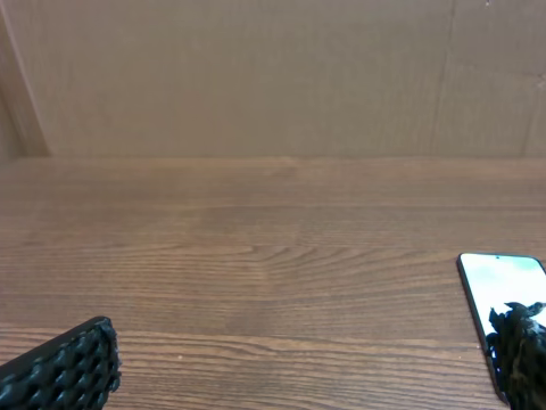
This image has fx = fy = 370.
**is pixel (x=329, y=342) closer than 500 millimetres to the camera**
yes

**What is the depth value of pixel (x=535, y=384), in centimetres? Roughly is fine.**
around 7 centimetres

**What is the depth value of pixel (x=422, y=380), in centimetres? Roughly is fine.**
around 26 centimetres

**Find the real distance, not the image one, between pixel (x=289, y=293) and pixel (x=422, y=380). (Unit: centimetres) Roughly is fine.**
around 13 centimetres

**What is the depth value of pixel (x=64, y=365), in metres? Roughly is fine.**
around 0.08 metres

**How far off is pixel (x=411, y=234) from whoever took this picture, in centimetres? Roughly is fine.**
around 41 centimetres

